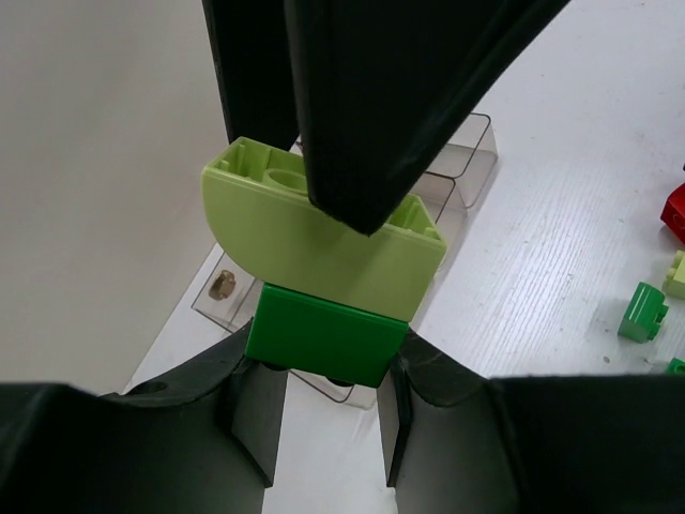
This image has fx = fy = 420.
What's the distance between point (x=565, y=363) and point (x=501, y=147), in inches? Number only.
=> 9.5
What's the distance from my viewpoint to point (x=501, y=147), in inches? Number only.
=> 18.3
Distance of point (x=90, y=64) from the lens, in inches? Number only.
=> 16.0
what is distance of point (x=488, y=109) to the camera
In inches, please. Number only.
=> 19.3
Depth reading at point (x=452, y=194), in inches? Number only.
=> 15.8
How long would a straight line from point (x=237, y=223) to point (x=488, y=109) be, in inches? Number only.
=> 19.2
